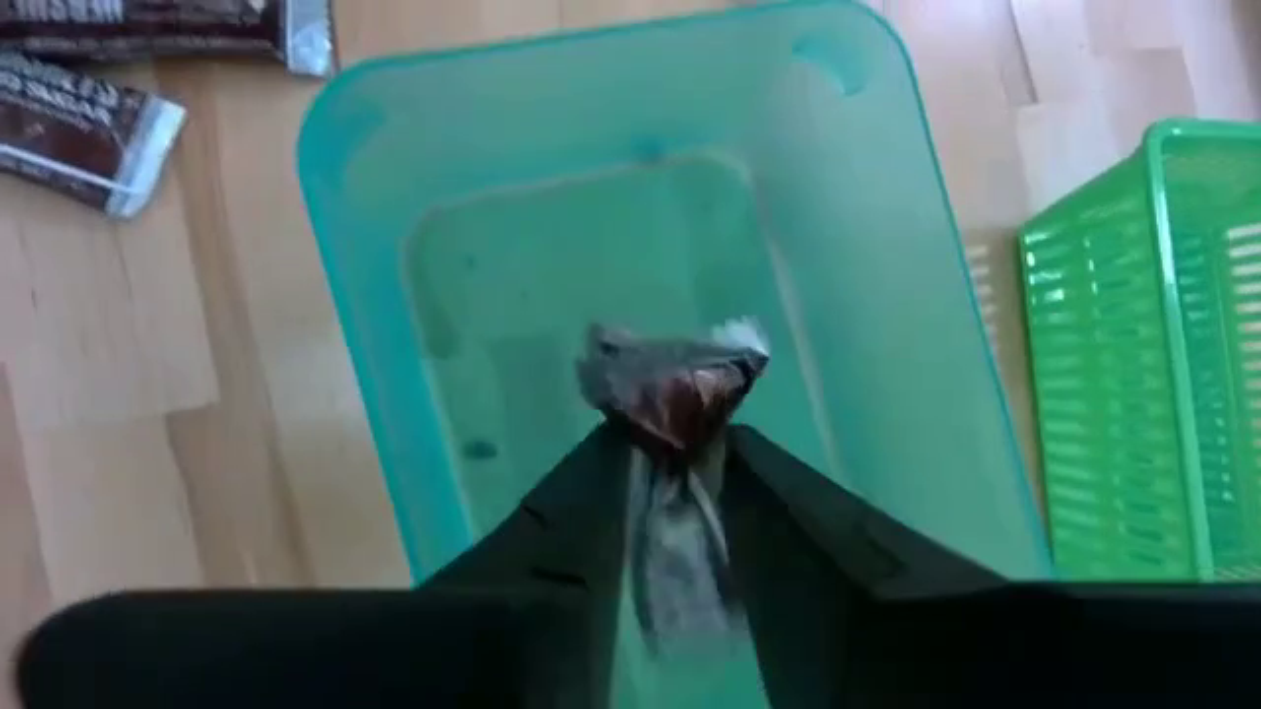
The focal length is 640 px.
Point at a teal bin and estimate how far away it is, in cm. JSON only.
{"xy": [651, 217], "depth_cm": 18.9}
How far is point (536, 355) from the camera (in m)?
0.18
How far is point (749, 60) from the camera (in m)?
0.15
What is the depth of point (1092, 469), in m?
0.19
